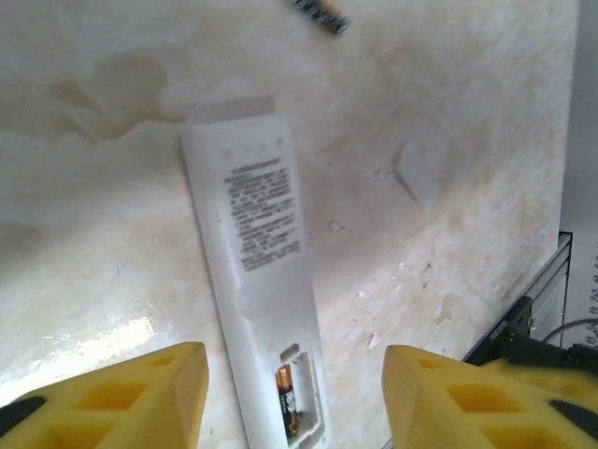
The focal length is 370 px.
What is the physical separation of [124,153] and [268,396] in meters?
0.123

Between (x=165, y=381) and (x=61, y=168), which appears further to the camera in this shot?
(x=61, y=168)

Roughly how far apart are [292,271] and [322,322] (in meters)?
0.063

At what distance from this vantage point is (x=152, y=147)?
13.9 cm

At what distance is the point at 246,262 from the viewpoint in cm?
15.3

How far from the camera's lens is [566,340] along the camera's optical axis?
0.663m

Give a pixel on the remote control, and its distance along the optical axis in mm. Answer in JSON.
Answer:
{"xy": [254, 235], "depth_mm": 154}

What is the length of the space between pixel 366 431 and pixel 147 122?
256mm

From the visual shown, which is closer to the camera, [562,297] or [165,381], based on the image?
[165,381]

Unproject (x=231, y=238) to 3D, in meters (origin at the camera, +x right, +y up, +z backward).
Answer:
(-0.025, -0.004, -0.148)

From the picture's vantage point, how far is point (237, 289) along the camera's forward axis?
0.153 metres

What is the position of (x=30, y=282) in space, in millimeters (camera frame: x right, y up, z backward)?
(-86, -18, -119)

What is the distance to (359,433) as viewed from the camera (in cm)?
26.3

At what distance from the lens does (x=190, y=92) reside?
0.479 ft

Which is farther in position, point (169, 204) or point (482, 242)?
point (482, 242)

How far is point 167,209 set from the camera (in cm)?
14.7

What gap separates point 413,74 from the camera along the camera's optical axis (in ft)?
0.805

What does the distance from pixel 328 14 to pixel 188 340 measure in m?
0.170
